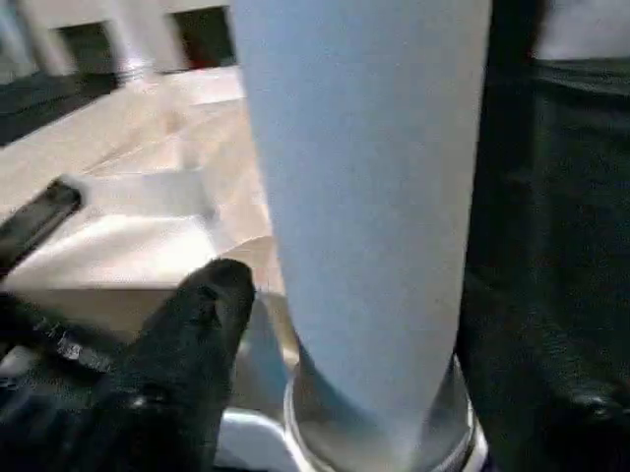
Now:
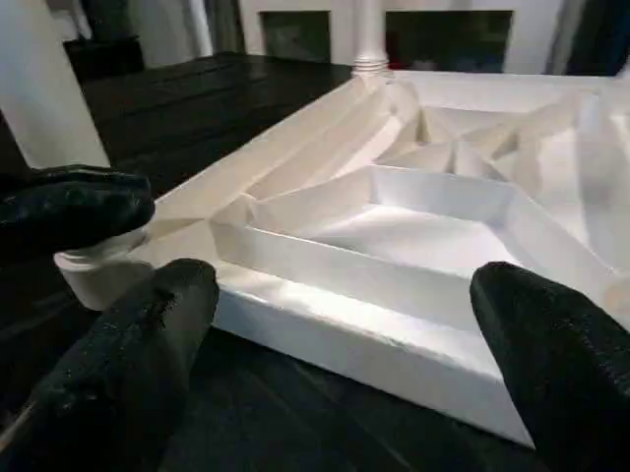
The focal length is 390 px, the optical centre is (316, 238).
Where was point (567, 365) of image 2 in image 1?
on the gripper
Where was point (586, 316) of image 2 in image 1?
on the gripper
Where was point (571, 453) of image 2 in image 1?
on the gripper
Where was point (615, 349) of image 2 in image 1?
on the gripper
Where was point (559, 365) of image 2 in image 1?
on the gripper
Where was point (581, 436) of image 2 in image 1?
on the gripper
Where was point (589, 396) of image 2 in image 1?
on the gripper
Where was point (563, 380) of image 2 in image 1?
on the gripper
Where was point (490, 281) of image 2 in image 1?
on the gripper
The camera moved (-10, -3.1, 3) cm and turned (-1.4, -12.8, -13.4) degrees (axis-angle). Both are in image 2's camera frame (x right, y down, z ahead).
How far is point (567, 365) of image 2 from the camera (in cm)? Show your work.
Match in image 1: it moves with the camera, so can't triangulate
Depth by eye ≈ 7.0 cm
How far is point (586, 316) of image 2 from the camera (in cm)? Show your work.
Match in image 1: it moves with the camera, so can't triangulate
Depth by eye ≈ 7.1 cm
